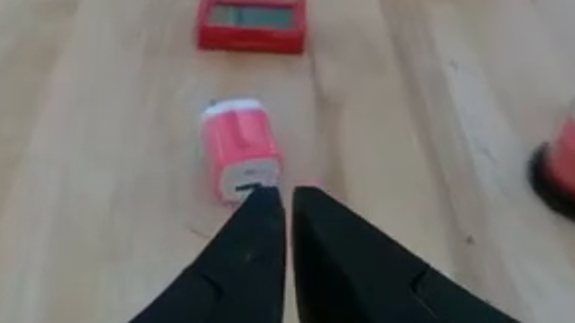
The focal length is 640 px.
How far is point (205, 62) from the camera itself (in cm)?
34.7

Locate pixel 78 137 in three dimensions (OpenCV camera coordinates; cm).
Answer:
(-10.1, -1.1, 30.3)

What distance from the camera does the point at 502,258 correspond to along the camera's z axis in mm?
272

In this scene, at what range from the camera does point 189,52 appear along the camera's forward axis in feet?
1.159

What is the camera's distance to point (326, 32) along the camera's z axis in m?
0.372

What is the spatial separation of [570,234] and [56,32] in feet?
0.925

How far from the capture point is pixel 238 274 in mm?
74

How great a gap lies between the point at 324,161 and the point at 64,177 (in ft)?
0.390

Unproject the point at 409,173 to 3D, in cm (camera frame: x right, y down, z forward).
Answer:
(5.4, 0.5, 30.0)

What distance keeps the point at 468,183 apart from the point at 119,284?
0.520 feet

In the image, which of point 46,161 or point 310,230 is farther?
point 46,161

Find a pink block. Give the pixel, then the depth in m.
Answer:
(240, 151), 0.265 m

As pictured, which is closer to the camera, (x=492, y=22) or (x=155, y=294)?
(x=155, y=294)

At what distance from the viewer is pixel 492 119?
1.077 ft

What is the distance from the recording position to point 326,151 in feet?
1.007

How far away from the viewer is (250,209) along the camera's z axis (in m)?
0.097

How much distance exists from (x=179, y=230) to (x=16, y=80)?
0.136 metres
